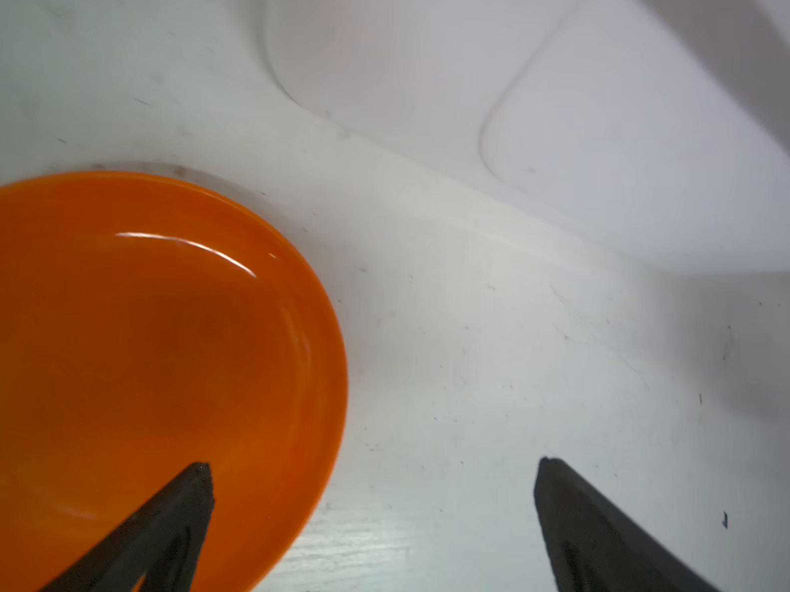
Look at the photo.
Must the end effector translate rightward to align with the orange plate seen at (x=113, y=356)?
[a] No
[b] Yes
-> [a]
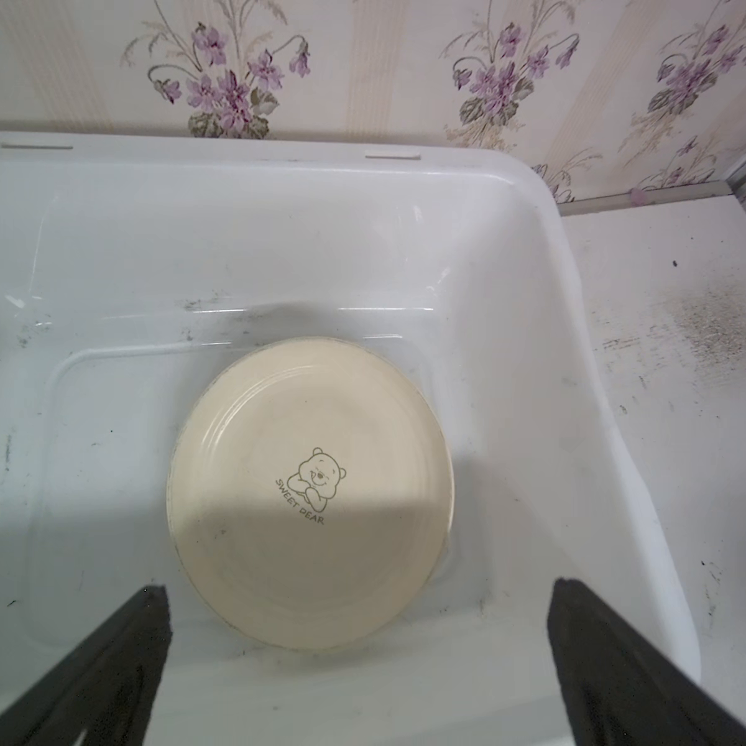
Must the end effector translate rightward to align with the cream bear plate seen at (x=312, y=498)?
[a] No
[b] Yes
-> [a]
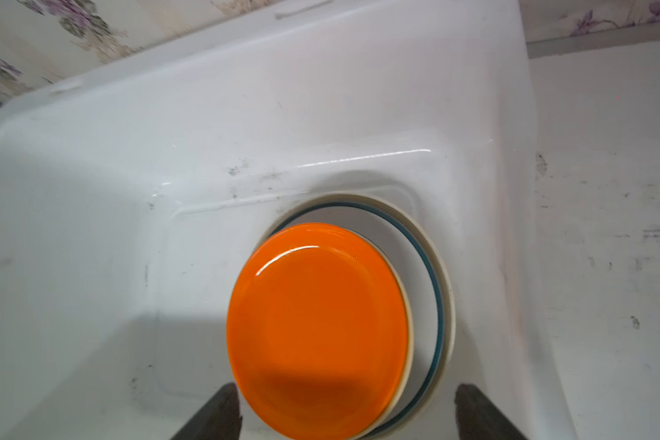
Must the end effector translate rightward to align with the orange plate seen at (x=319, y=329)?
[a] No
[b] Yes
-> [a]
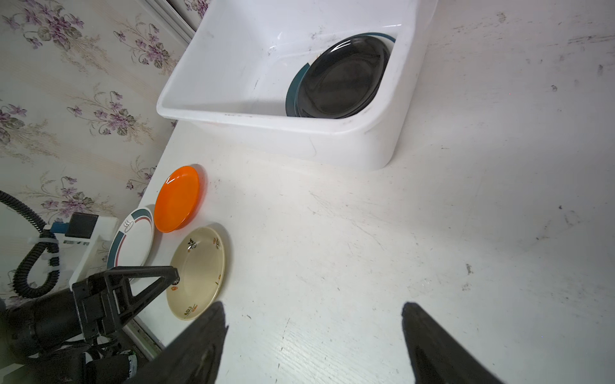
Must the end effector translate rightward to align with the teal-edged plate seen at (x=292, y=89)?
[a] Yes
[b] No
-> [b]
